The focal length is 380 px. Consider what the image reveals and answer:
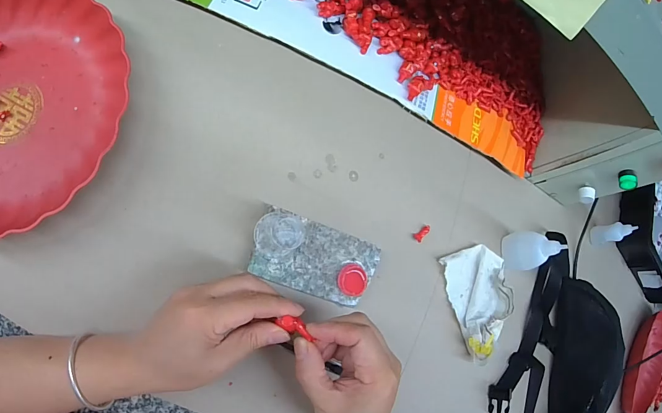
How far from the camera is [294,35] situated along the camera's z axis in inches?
14.49

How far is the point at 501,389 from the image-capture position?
41.1 cm

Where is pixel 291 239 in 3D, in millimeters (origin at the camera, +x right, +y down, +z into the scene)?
(-34, 28, 327)

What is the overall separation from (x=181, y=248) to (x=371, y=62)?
0.28 meters

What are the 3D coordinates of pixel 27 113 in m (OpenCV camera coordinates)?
(-0.275, -0.086, 0.262)

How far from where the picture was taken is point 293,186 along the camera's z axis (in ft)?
1.16

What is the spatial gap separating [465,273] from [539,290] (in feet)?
0.55

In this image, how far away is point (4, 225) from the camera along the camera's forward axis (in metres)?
0.23

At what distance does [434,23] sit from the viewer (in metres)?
0.43

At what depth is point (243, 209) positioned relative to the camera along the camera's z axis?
0.33 metres

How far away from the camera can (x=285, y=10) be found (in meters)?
0.37

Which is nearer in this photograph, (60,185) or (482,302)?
(60,185)

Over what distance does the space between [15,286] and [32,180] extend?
100 millimetres

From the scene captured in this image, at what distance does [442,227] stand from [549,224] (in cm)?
23.3

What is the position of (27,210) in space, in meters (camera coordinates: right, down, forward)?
(-0.254, 0.006, 0.249)

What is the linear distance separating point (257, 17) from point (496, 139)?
12.90 inches

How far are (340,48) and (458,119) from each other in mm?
166

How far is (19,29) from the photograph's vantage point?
0.26 m

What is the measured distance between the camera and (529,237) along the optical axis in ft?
1.40
